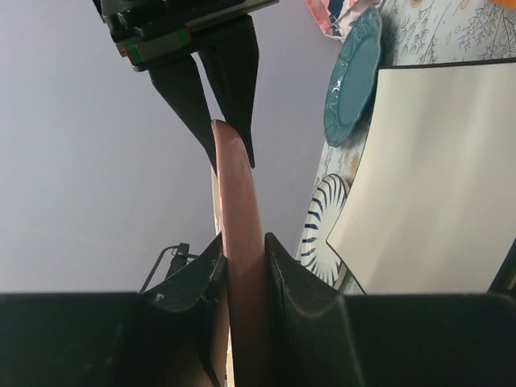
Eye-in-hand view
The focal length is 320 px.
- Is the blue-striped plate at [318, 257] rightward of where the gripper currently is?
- Yes.
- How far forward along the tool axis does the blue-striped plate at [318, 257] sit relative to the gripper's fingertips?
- Approximately 17.9 cm.
